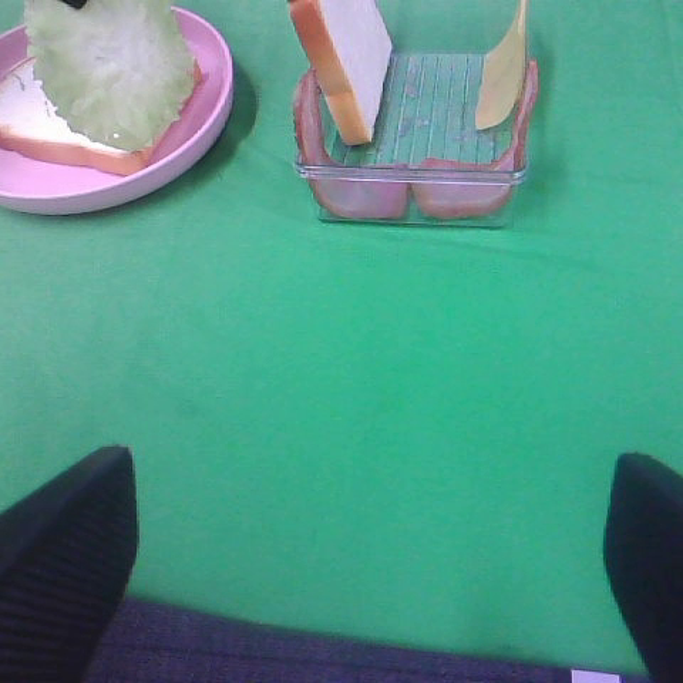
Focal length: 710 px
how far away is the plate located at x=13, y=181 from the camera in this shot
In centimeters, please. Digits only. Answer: 47
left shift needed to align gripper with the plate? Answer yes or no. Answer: yes
